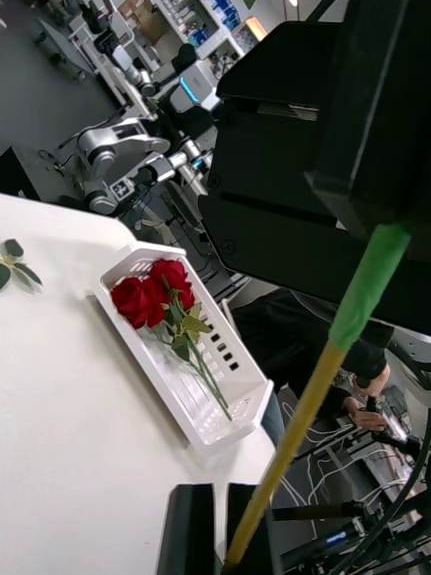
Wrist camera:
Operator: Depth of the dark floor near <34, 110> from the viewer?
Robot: Its depth is about 314.6 centimeters.
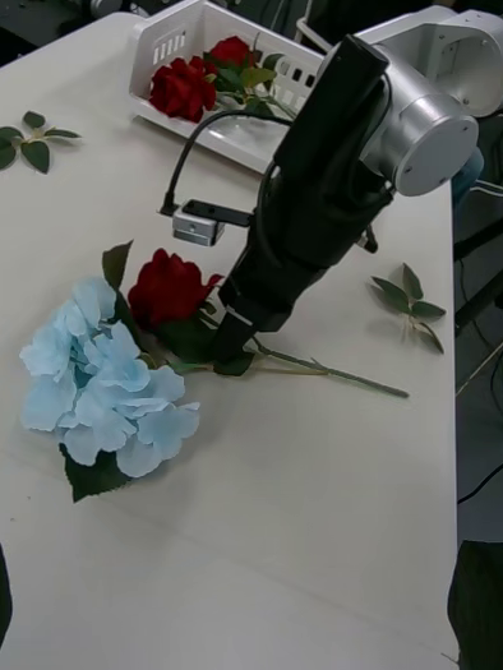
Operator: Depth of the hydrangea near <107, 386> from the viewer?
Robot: Its depth is about 35.6 centimeters.
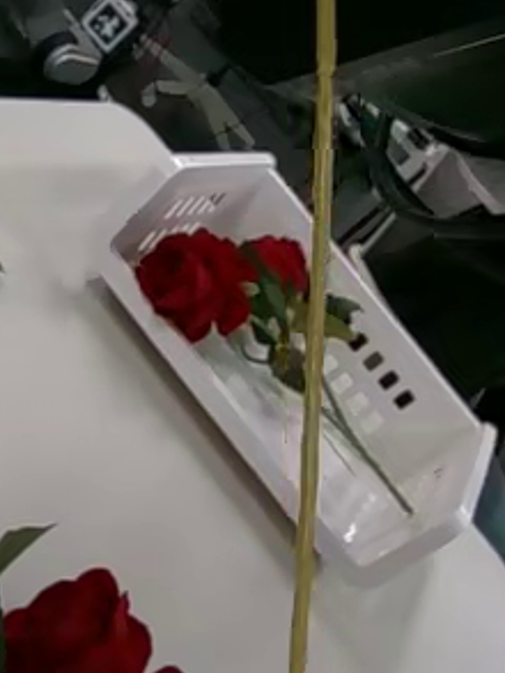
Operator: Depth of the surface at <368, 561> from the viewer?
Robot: Its depth is about 69.1 centimeters.
